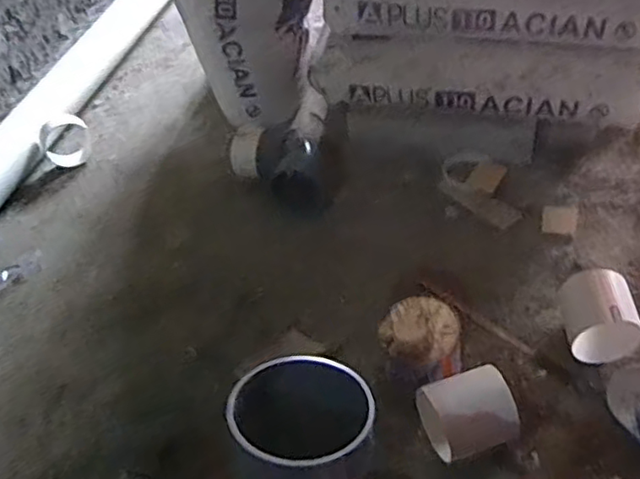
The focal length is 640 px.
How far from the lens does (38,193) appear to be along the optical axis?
1.253m

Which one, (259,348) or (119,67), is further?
(119,67)

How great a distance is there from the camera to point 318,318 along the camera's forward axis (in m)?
0.926

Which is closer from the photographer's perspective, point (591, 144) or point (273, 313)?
point (273, 313)

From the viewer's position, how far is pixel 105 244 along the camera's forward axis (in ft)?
3.746

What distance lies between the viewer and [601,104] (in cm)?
102.8

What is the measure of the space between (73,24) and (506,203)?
4.596 ft

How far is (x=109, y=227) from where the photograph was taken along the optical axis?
1171 millimetres

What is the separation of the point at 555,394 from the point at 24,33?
1509mm

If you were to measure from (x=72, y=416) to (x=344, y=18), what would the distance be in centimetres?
75.6

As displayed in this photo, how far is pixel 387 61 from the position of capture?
3.622ft

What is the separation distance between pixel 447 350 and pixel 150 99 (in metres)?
0.995

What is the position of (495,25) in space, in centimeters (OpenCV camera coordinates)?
(28.1, -34.3, 101.1)

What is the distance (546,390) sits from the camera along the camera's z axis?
0.816m

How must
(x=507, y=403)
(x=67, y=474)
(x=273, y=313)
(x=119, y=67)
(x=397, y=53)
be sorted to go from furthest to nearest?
(x=119, y=67) > (x=397, y=53) > (x=273, y=313) > (x=67, y=474) > (x=507, y=403)

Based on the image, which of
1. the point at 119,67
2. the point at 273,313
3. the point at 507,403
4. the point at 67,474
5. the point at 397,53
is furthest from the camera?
the point at 119,67

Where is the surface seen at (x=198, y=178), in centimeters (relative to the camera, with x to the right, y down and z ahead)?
(-22.8, -11.6, 123.0)

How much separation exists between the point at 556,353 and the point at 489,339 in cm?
9.1

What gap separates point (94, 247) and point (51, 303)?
0.132 meters

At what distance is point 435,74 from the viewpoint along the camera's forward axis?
3.544ft

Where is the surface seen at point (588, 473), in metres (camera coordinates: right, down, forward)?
(0.314, 0.274, 0.728)

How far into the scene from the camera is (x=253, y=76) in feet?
4.078

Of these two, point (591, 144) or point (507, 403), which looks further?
point (591, 144)
